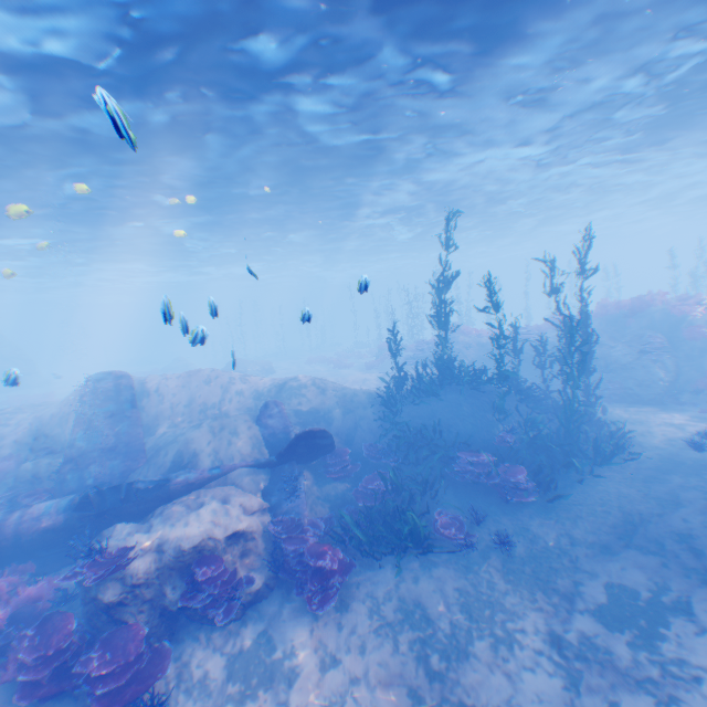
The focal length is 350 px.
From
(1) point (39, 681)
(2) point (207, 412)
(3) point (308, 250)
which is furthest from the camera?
(3) point (308, 250)

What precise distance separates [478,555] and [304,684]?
187 inches

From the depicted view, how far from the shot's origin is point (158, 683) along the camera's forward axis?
7.20 m

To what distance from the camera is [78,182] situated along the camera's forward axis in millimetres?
16719

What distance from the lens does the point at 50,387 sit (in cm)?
4116

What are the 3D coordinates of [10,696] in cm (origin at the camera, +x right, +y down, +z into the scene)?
(-657, 657, 677)

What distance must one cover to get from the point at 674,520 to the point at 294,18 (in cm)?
1484

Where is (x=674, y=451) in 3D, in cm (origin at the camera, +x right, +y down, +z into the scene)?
(984, 300, 1084)

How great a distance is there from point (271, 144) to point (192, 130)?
3.07 meters

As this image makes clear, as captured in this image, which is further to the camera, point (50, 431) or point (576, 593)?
point (50, 431)

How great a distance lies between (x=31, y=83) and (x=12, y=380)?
8.63 metres

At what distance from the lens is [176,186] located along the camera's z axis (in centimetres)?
1830

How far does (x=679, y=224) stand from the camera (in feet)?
169

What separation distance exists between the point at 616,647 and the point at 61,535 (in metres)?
13.3

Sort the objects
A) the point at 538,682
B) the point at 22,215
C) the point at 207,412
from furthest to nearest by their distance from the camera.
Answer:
1. the point at 207,412
2. the point at 22,215
3. the point at 538,682

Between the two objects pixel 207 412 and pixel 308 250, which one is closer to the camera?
pixel 207 412

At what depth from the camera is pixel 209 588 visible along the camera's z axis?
794 centimetres

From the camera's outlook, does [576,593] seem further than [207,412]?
No

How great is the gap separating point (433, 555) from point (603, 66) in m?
16.4

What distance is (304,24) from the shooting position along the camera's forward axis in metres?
8.88

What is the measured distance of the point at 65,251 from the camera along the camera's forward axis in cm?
2981

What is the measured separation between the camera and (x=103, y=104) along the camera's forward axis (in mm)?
3127

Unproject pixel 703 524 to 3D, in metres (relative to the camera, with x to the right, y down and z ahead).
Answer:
(7.56, 3.69, 7.64)
